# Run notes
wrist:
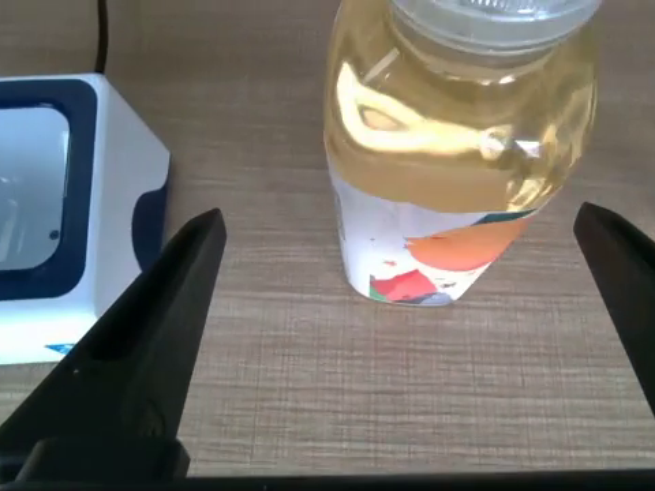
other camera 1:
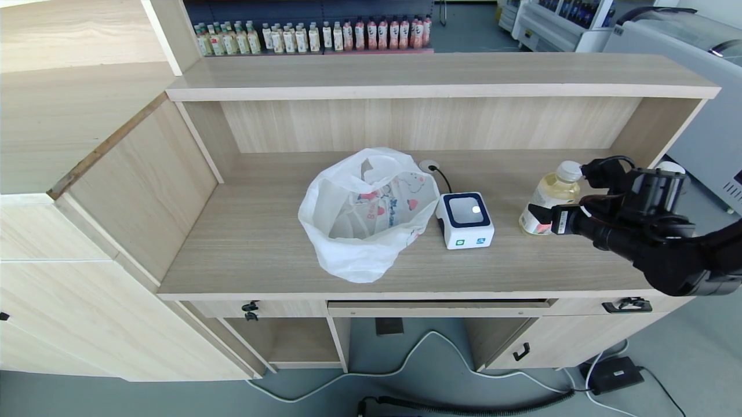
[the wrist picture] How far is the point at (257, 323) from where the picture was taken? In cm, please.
21.7 centimetres
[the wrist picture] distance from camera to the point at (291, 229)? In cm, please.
23.5 centimetres
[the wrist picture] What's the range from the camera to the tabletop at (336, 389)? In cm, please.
20.3 centimetres
